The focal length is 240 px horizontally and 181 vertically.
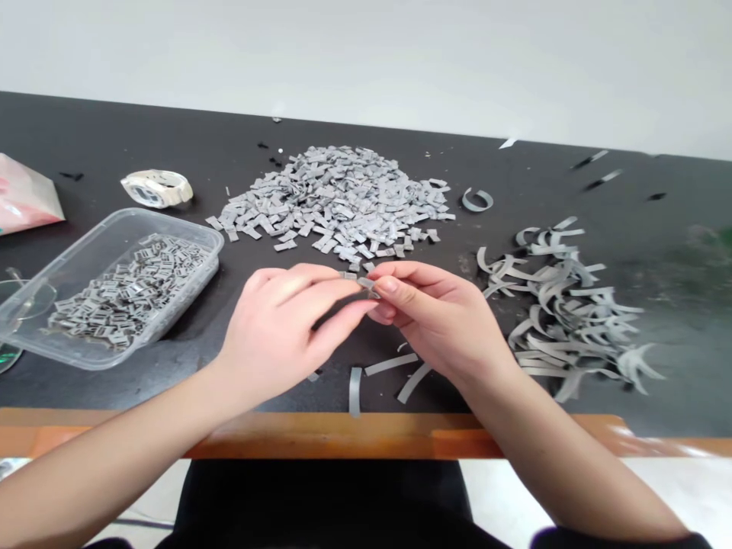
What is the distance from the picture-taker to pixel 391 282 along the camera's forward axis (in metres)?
0.157

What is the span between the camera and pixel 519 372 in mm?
173

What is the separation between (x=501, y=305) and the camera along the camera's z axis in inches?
12.59

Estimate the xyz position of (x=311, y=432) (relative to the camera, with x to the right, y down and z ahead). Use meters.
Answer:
(-0.049, 0.189, 0.210)

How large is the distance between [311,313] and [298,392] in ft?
0.507

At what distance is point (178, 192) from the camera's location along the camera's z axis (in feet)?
0.834

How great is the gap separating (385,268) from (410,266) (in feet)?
0.060

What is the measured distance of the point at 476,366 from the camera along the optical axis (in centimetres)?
16.2

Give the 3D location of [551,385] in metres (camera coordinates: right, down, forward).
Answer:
(0.195, 0.158, 0.290)

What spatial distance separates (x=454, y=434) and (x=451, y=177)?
0.438 m

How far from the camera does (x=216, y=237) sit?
0.679 ft

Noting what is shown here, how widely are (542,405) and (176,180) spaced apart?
453 mm

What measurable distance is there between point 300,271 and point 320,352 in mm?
66

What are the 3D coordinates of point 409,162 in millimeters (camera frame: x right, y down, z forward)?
(66, -238, 397)

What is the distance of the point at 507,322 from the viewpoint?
1.019 feet

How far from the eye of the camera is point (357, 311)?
154 millimetres

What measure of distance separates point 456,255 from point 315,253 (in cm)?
18.6

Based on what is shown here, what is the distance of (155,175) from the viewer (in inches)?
10.58
